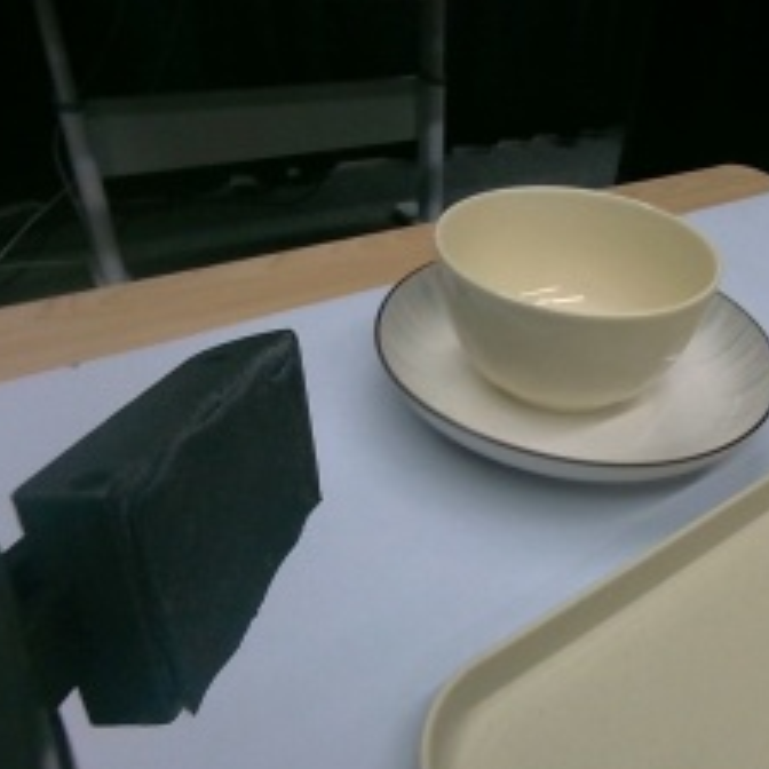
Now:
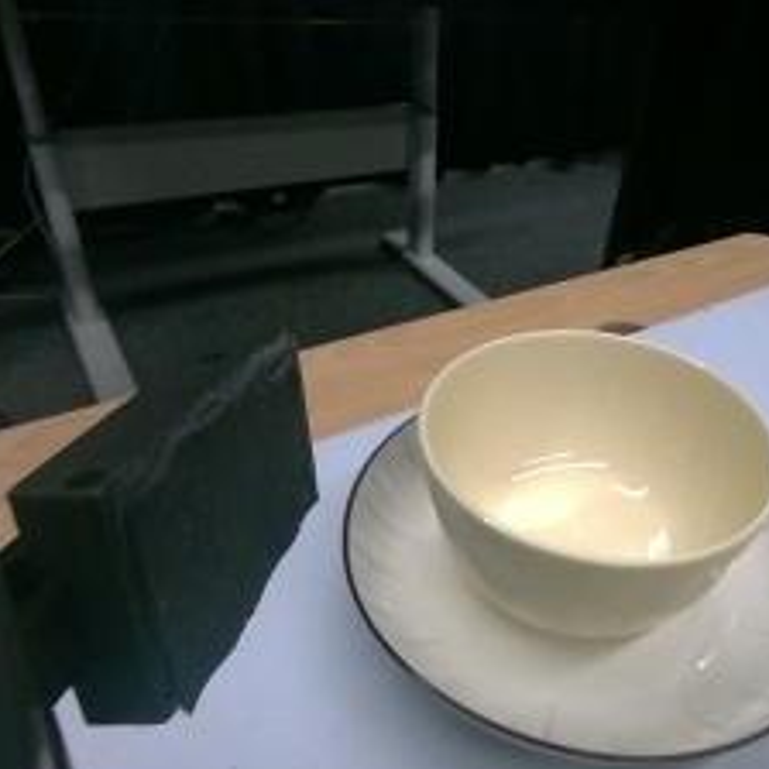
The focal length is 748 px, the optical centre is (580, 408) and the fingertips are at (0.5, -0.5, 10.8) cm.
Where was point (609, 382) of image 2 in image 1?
[589, 228]
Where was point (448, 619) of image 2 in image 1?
[463, 404]
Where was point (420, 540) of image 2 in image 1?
[439, 353]
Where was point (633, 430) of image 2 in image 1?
[610, 267]
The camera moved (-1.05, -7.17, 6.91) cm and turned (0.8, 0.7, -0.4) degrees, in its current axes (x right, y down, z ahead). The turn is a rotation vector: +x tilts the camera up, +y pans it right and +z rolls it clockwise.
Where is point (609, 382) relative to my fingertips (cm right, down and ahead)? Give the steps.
In image 1: (589, 228)
Lens distortion: small
Without the rotation = (589, 228) rotated by (-0.8, -0.7, 0.4) degrees = (581, 239)
Parallax in y = 239 − 382 = -143 px
Pixels from centre = 239 − 408 = -169 px
Depth = (focal length × move down − pixels from centre × move ahead) / parallax = (748 × (-7.17) − (-169) × 6.91) / (-143) = (-5363.16 − (-1167.79)) / (-143) = -4195.37 / (-143) = 29.3 cm
Right of the camera = (x − centre x) × depth / focal length = (609 − 580) × 29.3 / 748 = 1.1 cm
Down from the camera = (y − centre y) × depth / focal length = (382 − 408) × 29.3 / 748 = -1.0 cm
Offset = (right, down, depth) − fingertips = (1.1, -1.0, 29.3) − (0.5, -0.5, 10.8) = (0.6, -0.5, 18.5) cm
If I closed now, would that point be between the fingertips? no
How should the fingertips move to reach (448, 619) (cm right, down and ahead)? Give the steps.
In image 1: (463, 404)
Lens distortion: small
Without the rotation = (463, 404) rotated by (-0.8, -0.7, 0.4) degrees = (454, 414)
Parallax in y = 414 − 619 = -205 px
Pixels from centre = 414 − 408 = 6 px
Depth = (focal length × move down − pixels from centre × move ahead) / parallax = (748 × (-7.17) − 6 × 6.91) / (-205) = (-5363.16 − 41.46) / (-205) = -5404.62 / (-205) = 26.4 cm
Right of the camera = (x − centre x) × depth / focal length = (448 − 580) × 26.4 / 748 = -4.7 cm
Down from the camera = (y − centre y) × depth / focal length = (619 − 408) × 26.4 / 748 = 7.4 cm
Offset = (right, down, depth) − fingertips = (-4.7, 7.4, 26.4) − (0.5, -0.5, 10.8) = (-5.2, 7.9, 15.6) cm
If I closed now, would that point be between the fingertips? no
